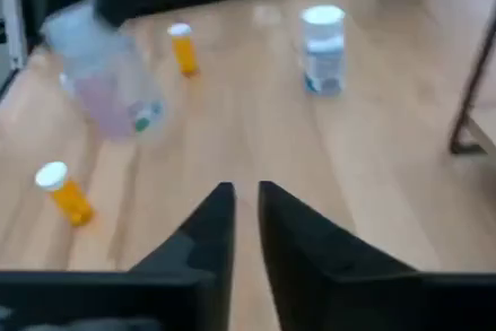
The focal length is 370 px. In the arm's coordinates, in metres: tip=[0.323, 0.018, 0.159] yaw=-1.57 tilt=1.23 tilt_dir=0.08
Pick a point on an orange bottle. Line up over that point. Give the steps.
Orange bottle: at (53, 180)
Where the gripper would land: below the image
Offset right in the image: about -0.160 m
Offset up in the image: about 0.126 m
Image right, in the arm's axes = (cos(yaw), sin(yaw)) = (cos(-1.57), sin(-1.57)) = (0.001, -1.000)
Image up, in the arm's axes = (-sin(yaw), cos(yaw)) = (1.000, 0.001)
Move = offset right * image right + offset up * image up = -0.160 * (0.001, -1.000) + 0.126 * (1.000, 0.001) = (0.126, 0.160) m
Target = tip + move = (0.323, 0.018) + (0.126, 0.160) = (0.449, 0.178) m
Distance to move = sqrt(0.126^2 + 0.160^2) = 0.204 m
Lined up already (within 0.02 m)? 0.204 >= 0.02, so no
